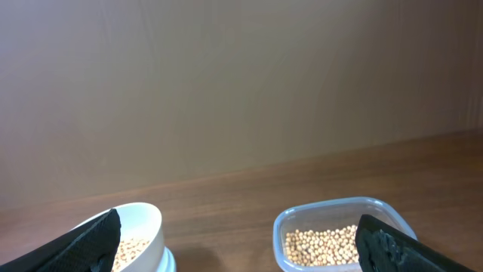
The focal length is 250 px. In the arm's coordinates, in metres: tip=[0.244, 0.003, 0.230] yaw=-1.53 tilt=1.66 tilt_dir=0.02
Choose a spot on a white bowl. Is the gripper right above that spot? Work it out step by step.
White bowl: pixel (139, 214)
Where the gripper would land: below the image
Error right in the image ≈ -0.211 m
Error up in the image ≈ 0.268 m
Image right, in the arm's axes = (cos(yaw), sin(yaw)) = (cos(-1.53), sin(-1.53)) = (0.041, -0.999)
Image up, in the arm's axes = (-sin(yaw), cos(yaw)) = (0.999, 0.041)
Move = error right × image right + error up × image up = -0.211 × (0.041, -0.999) + 0.268 × (0.999, 0.041) = (0.259, 0.222) m
New position = tip + move = (0.244, 0.003) + (0.259, 0.222) = (0.503, 0.225) m
Length of the move = √(0.259² + 0.222²) = 0.341 m
Lined up (within 0.02 m)? 0.341 ≥ 0.02, so no
